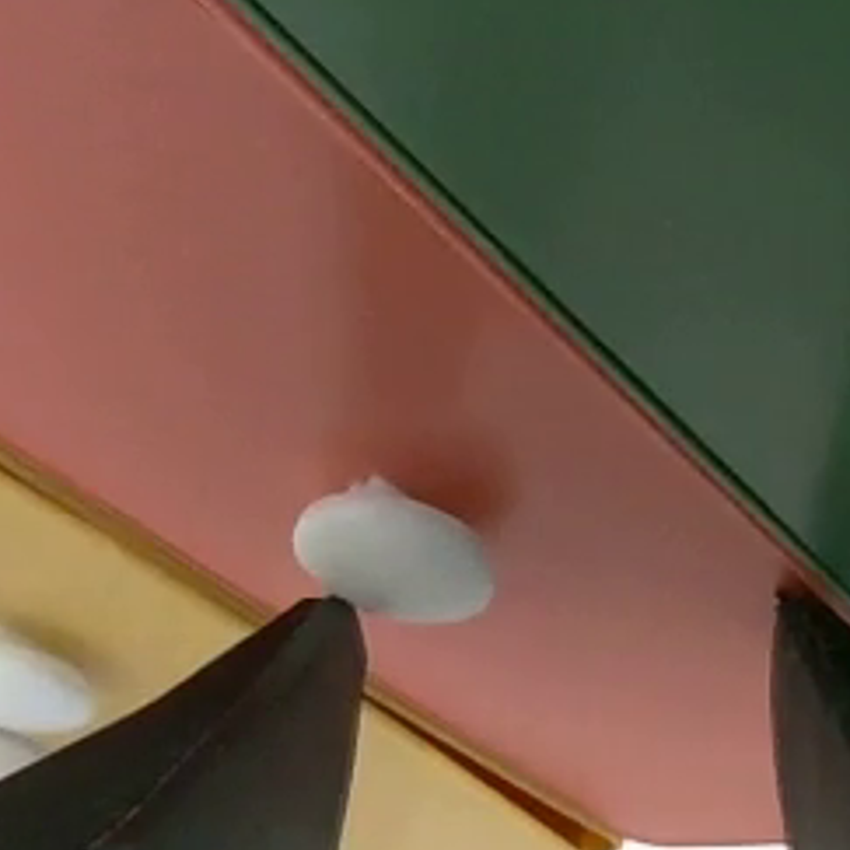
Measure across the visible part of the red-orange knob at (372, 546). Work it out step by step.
True size ≈ 2.2 cm
Edges: (305, 511), (488, 607)
Apparent size = √((488 − 305)² + (607 − 511)²) = 207 px
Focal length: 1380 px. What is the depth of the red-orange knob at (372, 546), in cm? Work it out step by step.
Depth = focal length × true size ÷ apparent size = 1380 × 2.2 ÷ 207 = 14.7 cm
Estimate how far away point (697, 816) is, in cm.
19.7
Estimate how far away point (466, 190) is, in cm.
9.8
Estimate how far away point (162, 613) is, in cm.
16.7
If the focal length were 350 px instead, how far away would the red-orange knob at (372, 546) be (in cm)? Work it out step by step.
Depth = focal length × true size ÷ apparent size = 350 × 2.2 ÷ 207 = 3.7 cm
